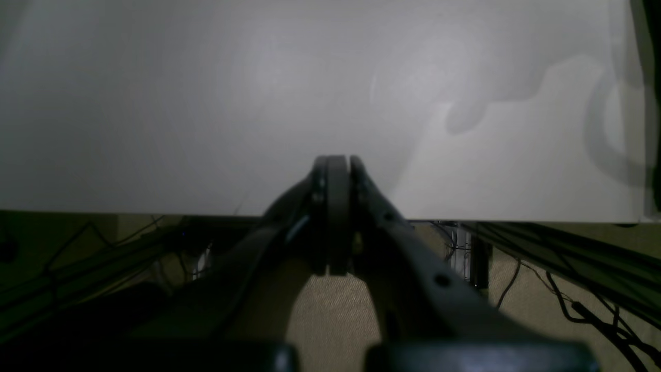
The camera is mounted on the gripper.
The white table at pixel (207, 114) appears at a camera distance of 18.1 cm.
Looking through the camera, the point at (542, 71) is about 17.1 cm away.
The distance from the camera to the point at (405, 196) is 17.8 cm.
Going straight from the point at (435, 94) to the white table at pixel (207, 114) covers 14.5 cm.
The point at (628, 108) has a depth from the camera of 17.1 cm.
